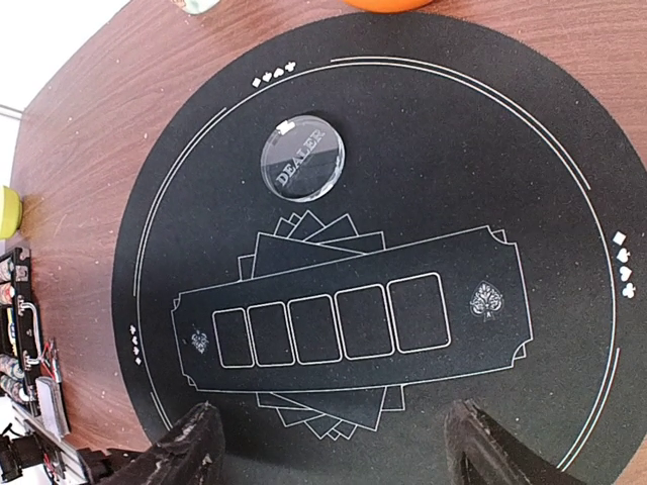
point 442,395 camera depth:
19 centimetres.
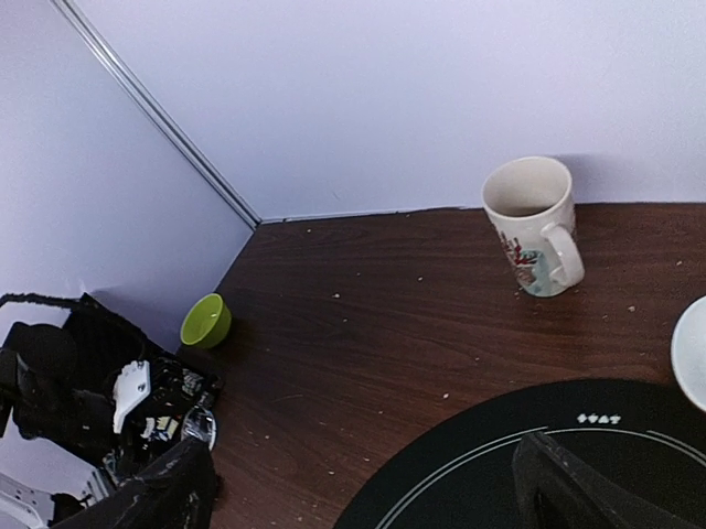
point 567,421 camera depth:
29 centimetres.
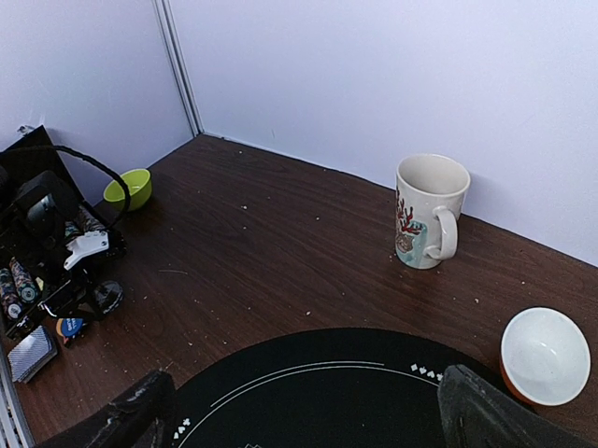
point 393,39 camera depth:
40 centimetres.
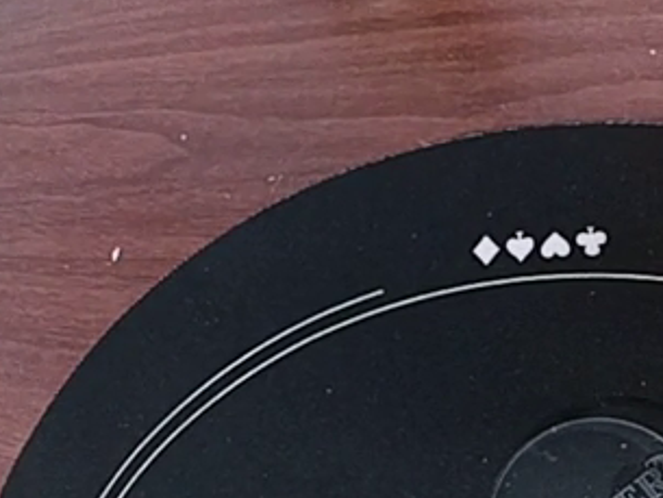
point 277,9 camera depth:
30 centimetres.
